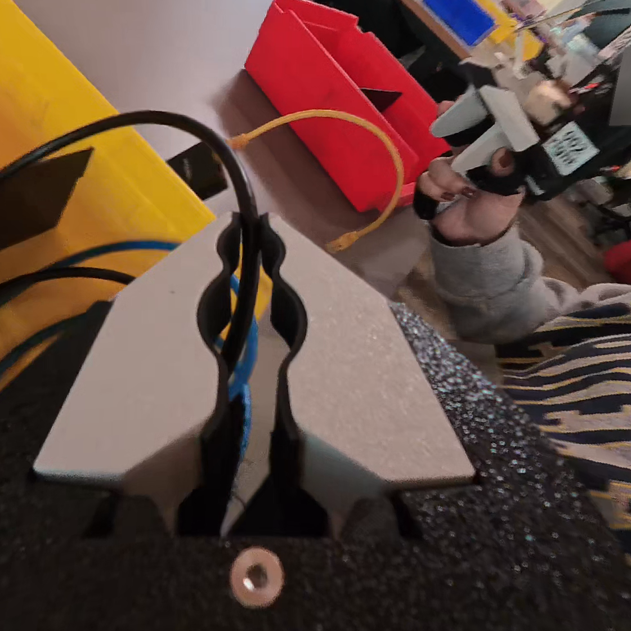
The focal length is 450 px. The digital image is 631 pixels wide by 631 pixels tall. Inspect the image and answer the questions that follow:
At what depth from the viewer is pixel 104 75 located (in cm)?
40.2

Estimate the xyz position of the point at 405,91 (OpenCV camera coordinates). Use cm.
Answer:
(13.1, -34.1, 66.9)

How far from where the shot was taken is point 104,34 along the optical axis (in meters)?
0.43

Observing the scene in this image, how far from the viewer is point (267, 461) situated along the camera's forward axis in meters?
0.32

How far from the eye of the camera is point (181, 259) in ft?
0.34

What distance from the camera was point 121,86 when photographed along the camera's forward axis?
0.41 meters

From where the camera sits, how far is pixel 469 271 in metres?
0.48

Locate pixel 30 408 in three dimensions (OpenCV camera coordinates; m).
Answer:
(-0.046, 0.015, 0.069)

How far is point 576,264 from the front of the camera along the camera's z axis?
3519 mm

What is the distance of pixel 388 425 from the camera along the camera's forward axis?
7.6 centimetres

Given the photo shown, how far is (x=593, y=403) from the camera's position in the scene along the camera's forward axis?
411 millimetres

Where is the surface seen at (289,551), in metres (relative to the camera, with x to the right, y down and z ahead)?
(-0.004, 0.026, 0.055)
